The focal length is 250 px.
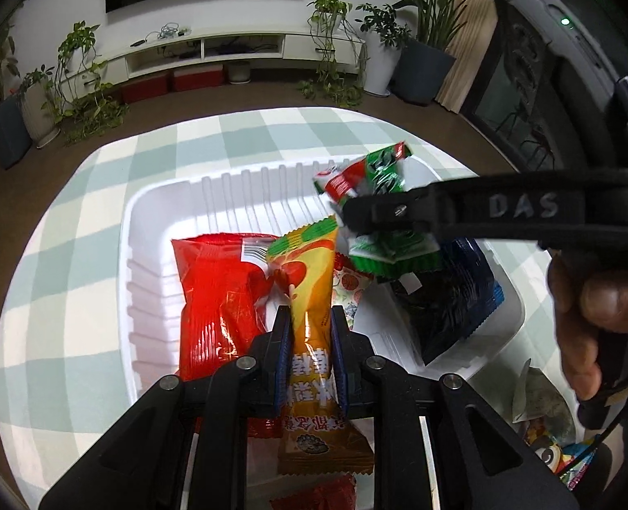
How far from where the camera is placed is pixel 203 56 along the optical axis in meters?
1.170

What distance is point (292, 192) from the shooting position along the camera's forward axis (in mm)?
225

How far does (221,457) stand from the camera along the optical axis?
4.0cm

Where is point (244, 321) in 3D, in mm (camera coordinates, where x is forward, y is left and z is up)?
(119, 34, -33)

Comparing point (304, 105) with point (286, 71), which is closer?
point (304, 105)

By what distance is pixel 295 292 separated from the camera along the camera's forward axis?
0.355 ft

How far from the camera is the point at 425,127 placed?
1.635m

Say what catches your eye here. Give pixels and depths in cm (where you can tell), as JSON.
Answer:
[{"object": "orange snack packet", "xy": [313, 274], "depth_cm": 11.3}, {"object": "checked table", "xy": [71, 192]}, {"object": "white tray", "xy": [153, 217], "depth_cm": 17.6}, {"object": "red bag", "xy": [215, 295], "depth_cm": 12.1}]

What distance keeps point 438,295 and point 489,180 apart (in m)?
0.103

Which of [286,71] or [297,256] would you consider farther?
[286,71]

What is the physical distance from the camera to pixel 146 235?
166 mm

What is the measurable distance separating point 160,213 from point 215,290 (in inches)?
4.32

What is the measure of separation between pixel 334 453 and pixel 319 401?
0.022 meters

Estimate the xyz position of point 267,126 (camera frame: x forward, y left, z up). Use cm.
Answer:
(29.4, 5.9, 16.7)

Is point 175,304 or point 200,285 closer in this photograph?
point 200,285

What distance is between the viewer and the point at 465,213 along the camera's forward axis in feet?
0.273

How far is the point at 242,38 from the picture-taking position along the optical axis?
1.311 metres

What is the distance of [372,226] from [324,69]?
1.951 meters
